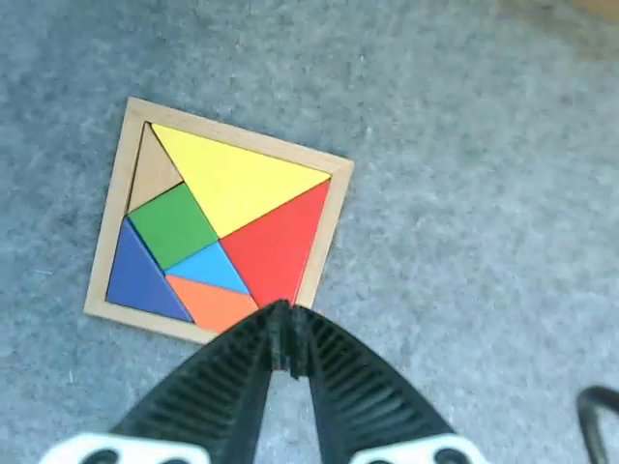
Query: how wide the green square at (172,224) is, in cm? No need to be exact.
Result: around 3 centimetres
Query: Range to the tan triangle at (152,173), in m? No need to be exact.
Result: around 0.23 metres
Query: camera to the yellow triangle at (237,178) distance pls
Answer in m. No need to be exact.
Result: around 0.23 metres
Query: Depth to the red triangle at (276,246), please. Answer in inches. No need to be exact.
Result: around 9 inches
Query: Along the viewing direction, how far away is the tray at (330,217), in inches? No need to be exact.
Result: around 9 inches
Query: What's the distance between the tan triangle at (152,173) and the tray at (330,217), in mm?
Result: around 96 millimetres
